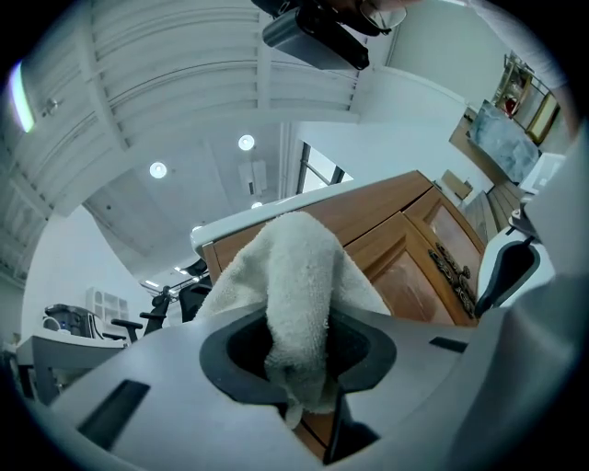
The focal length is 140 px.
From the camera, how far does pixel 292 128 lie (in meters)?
4.195

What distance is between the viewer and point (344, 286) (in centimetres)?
11.3

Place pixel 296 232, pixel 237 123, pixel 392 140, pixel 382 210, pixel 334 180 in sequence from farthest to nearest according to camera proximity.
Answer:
pixel 334 180 → pixel 392 140 → pixel 237 123 → pixel 382 210 → pixel 296 232

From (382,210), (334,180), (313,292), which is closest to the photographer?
(313,292)

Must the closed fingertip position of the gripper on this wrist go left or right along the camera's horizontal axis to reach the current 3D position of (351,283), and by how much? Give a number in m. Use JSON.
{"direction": "right", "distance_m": 0.042}

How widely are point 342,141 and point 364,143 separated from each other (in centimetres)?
68.1

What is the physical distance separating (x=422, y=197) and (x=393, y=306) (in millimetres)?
283

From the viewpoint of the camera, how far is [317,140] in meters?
3.810

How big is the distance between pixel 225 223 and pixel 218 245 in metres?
0.031

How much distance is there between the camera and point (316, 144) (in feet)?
13.005

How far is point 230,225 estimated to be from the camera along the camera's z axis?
0.522ft

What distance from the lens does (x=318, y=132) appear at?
359.5cm

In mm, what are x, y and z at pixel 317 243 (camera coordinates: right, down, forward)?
(15, 8, 96)

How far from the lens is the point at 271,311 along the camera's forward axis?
7.5 cm

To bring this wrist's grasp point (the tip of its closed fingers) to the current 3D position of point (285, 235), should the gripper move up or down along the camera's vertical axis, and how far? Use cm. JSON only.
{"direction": "up", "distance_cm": 5.1}

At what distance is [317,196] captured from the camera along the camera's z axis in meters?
0.208

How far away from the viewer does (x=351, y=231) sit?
6.92 inches

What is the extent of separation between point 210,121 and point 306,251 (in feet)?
7.806

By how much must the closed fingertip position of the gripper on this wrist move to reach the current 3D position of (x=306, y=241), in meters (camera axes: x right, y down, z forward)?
(0.000, -0.047, -0.014)

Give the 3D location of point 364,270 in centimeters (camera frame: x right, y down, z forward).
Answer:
(8.1, 4.5, 14.8)

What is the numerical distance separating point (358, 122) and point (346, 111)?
1.256 ft

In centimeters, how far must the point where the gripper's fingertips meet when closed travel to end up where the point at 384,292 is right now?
10.4

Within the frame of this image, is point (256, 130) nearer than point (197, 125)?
No

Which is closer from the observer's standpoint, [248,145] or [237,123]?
[237,123]

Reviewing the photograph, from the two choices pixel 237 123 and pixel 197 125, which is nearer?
pixel 197 125

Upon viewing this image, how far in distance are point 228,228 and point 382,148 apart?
3.367 meters

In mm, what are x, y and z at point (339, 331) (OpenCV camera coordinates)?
(25, 56, 67)
